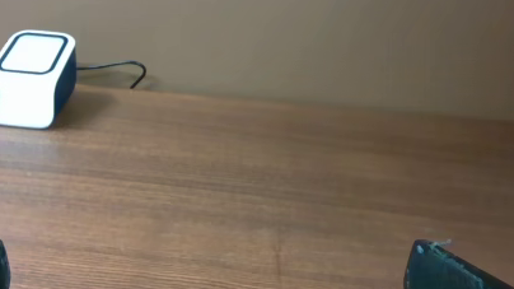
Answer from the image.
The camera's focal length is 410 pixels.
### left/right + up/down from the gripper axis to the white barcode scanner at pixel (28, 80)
Left: 21.4 centimetres / down: 10.3 centimetres

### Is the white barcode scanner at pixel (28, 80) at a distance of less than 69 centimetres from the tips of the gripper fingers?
Yes

